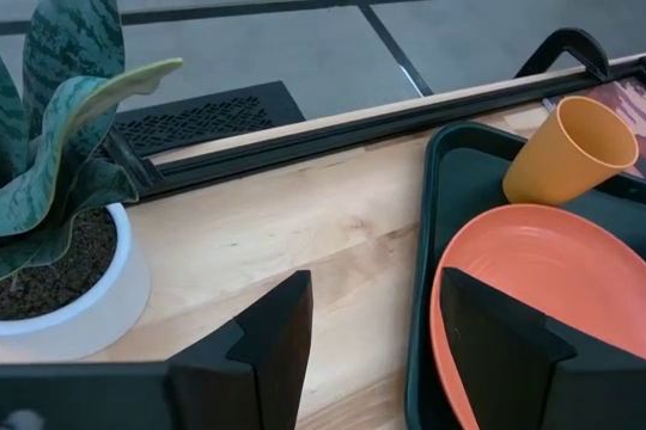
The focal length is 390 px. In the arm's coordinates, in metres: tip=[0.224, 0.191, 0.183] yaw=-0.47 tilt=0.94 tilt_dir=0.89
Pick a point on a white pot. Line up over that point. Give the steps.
White pot: pixel (71, 332)
Spot straight below the gripper: (280, 389)
Offset right in the image ~ -0.122 m
Offset up in the image ~ 0.017 m
Image right, in the arm's axes = (cos(yaw), sin(yaw)) = (cos(-0.47), sin(-0.47)) = (0.892, -0.453)
Image up, in the arm's axes = (-sin(yaw), cos(yaw)) = (0.453, 0.892)
Move = offset right * image right + offset up * image up = -0.122 * (0.892, -0.453) + 0.017 * (0.453, 0.892) = (-0.101, 0.070) m
New position = tip + move = (0.224, 0.191) + (-0.101, 0.070) = (0.123, 0.261) m
Distance to move = sqrt((-0.101)**2 + 0.070**2) = 0.123 m
Lined up already (within 0.02 m)? 0.123 >= 0.02, so no
